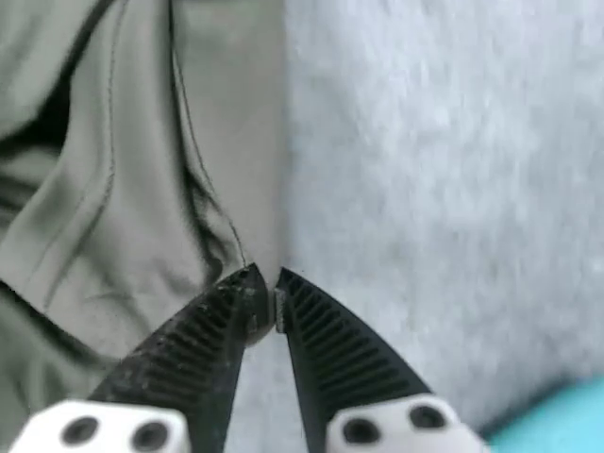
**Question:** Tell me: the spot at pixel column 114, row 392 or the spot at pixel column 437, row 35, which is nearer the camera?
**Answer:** spot at pixel column 114, row 392

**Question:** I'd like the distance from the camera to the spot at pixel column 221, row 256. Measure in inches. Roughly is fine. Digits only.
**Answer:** 6

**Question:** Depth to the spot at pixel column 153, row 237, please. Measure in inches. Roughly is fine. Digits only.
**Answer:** 6

